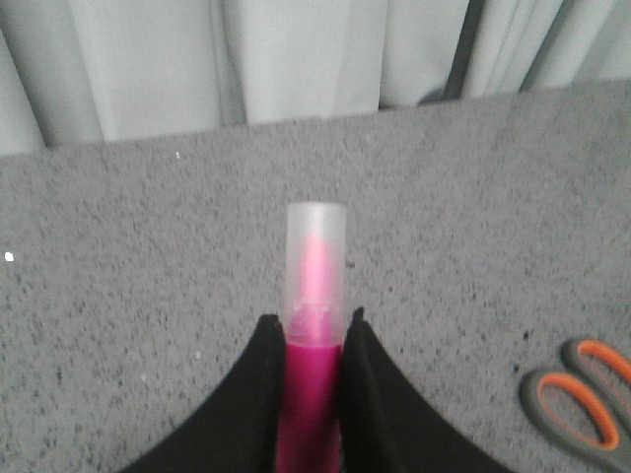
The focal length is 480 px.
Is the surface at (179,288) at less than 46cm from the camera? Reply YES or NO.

YES

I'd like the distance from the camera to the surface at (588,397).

It's 26.1cm away.

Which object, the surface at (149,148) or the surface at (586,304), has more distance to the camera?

The farther one is the surface at (149,148).

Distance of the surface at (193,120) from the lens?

It's 38.8cm away.

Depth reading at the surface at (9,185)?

Looks like 32.3cm.

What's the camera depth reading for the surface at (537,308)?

It's 31.0cm away.

